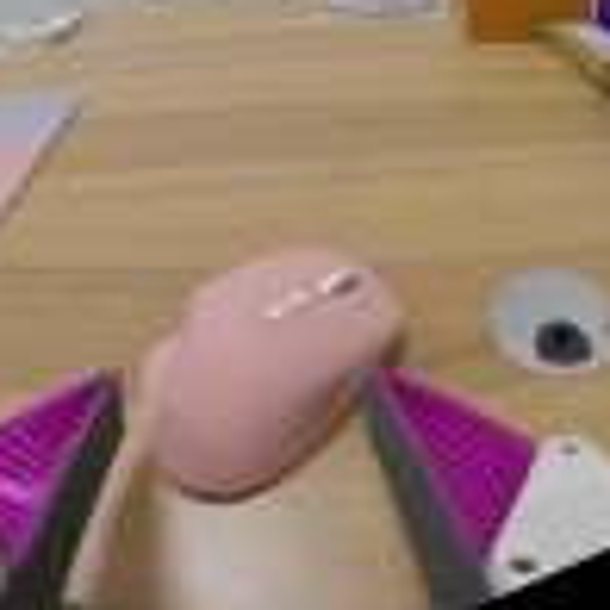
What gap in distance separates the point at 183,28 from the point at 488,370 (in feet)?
1.759

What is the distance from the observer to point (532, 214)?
0.299 meters

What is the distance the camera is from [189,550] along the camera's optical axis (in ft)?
0.597

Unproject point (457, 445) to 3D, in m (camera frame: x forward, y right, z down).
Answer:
(0.124, 0.036, 0.035)

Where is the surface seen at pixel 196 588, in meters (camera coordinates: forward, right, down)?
(0.172, -0.033, 0.104)

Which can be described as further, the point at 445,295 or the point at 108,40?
the point at 108,40

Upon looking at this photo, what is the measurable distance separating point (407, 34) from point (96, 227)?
1.257ft

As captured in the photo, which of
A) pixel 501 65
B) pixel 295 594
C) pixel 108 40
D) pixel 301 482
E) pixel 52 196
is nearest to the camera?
pixel 295 594

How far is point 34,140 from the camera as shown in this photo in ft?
1.278

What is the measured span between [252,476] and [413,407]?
0.244ft

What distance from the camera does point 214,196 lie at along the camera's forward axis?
1.081 feet

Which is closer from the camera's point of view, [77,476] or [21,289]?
[77,476]

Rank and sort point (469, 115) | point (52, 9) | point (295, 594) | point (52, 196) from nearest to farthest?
1. point (295, 594)
2. point (52, 196)
3. point (469, 115)
4. point (52, 9)

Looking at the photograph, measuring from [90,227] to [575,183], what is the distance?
0.309 meters

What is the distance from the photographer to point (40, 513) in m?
0.088

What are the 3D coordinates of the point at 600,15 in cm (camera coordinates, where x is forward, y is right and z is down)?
(46.5, 33.6, -28.2)

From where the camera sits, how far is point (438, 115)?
15.13 inches

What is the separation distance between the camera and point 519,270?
0.270 meters

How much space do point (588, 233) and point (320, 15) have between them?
43.2 centimetres

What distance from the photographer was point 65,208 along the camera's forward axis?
1.074ft

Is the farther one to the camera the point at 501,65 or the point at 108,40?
the point at 108,40

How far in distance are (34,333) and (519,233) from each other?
0.868ft

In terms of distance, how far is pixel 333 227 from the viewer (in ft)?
0.994
